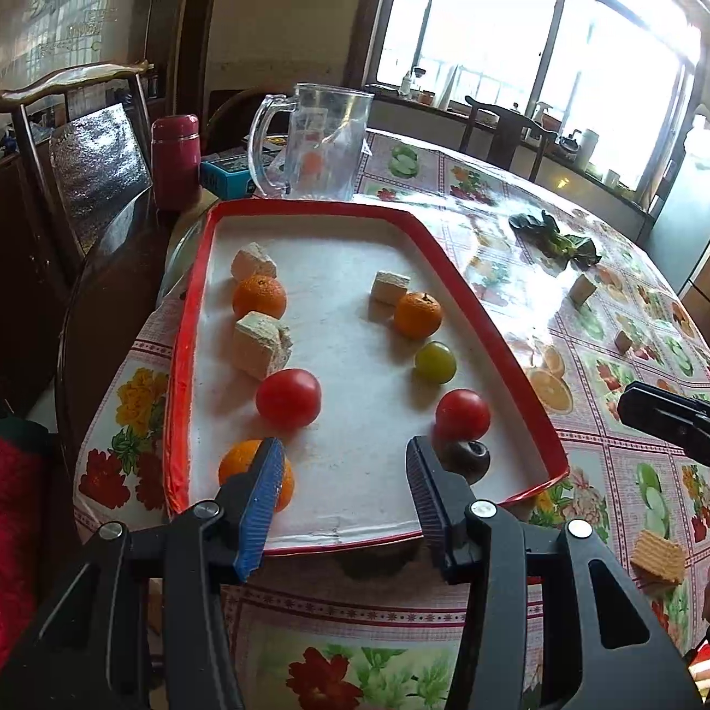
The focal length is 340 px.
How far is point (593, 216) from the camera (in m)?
0.55
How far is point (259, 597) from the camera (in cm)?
12.1
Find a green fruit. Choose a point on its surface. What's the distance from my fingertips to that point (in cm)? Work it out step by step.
Where the fingertips would meet: at (343, 445), depth ≈ 13.1 cm
Green fruit: at (435, 362), depth ≈ 20.7 cm
Ahead = object depth - fingertip depth = 20.7 - 13.1 = 7.6 cm
Right of the fingertips ≈ 5.8 cm
Down from the fingertips ≈ -3.2 cm
Total distance = √(ahead² + right² + down²) = √(7.6² + 5.8² + (-3.2)²) = 10.1 cm
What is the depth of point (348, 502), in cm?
15.8
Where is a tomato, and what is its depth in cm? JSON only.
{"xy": [289, 397], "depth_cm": 16.4}
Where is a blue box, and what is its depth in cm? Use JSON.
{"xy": [228, 175], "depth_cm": 33.7}
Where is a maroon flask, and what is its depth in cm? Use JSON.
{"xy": [176, 161], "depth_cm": 34.5}
